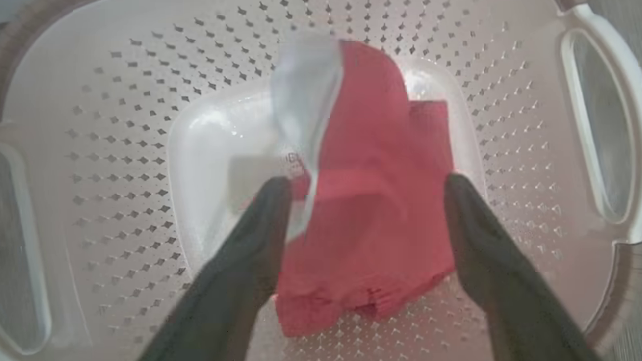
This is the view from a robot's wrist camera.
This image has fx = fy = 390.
How much farther away does the white handle @ <611, 118> sit than the spot at <207, 18> (mm)? Leave out the unit.
Answer: 59
Depth check: is the spot at <473, 107> in front of the spot at <209, 213> from the camera's point of view? (Y/N)
Answer: Y
The spot at <287, 3> vs the spot at <633, 340>: is the first one nearer the camera? (Y/N)
Answer: Y
